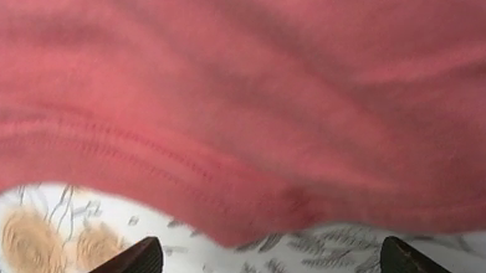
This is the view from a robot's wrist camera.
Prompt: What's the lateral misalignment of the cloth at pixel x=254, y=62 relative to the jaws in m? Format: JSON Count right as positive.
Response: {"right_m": -0.003}

